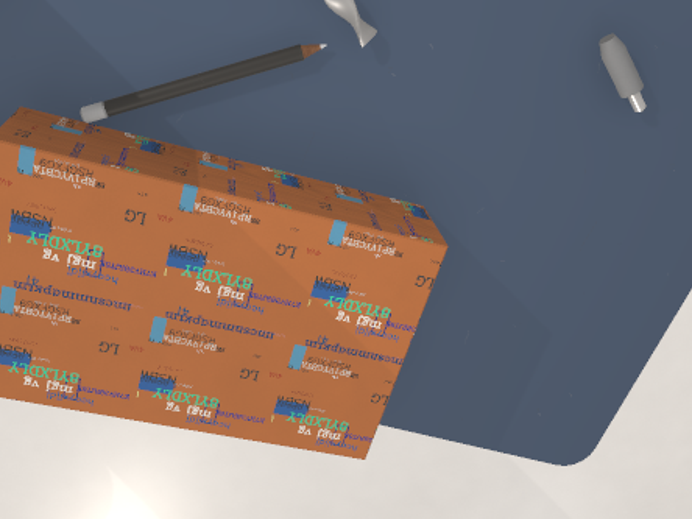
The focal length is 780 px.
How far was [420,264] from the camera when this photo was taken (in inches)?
13.53

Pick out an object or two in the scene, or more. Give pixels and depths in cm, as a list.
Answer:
- box (190, 287): 33.4 cm
- pen (198, 81): 34.2 cm

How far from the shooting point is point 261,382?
1.175 ft

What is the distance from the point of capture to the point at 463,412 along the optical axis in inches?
17.49

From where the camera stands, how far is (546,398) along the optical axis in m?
0.448

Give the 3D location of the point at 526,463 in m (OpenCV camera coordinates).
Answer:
(0.107, 0.122, 0.467)

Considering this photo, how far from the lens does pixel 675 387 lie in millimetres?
457

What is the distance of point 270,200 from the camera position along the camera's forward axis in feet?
1.076

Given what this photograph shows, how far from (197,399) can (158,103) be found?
135mm

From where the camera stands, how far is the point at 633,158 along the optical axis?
1.289 ft

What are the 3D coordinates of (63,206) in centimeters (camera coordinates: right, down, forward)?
(-11.3, -2.1, 31.1)

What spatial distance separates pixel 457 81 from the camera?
365 millimetres
